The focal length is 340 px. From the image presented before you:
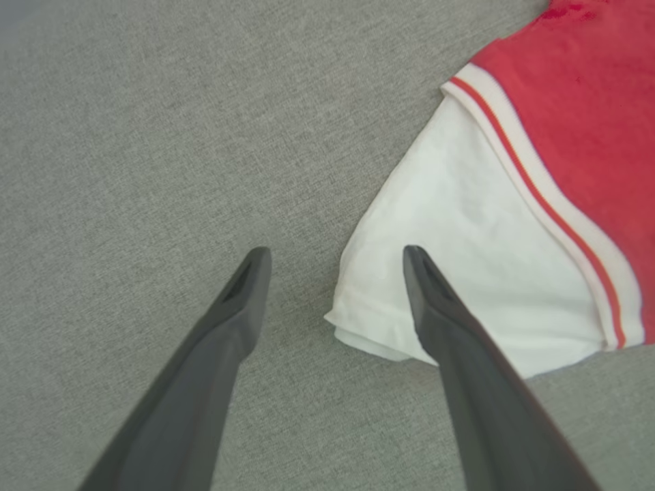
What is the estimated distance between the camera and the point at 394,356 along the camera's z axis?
0.531ft

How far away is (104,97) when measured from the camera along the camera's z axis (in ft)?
0.561

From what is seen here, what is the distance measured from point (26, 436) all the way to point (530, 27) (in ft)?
1.128

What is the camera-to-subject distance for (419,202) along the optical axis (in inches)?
6.12

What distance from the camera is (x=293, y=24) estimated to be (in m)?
0.165

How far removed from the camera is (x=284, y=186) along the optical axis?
0.538ft

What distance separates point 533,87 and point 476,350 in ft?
0.478

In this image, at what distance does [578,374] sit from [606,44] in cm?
16.1

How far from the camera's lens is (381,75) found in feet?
0.532

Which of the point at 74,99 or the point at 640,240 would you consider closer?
the point at 640,240

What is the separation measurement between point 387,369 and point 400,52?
0.518 feet

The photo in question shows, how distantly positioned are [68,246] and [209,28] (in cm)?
13.8

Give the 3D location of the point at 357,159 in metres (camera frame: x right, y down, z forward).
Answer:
(0.014, -0.043, 0.162)

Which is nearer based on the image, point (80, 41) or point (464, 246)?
point (464, 246)

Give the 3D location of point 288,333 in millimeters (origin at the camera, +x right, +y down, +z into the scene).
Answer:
(-20, 43, 165)

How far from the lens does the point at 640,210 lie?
0.150m

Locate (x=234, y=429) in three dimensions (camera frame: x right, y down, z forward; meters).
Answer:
(-0.047, 0.094, 0.169)

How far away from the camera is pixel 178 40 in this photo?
0.556 feet

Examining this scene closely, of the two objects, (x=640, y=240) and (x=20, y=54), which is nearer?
(x=640, y=240)

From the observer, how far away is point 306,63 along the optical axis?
16.4 centimetres

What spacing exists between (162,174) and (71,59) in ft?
0.295
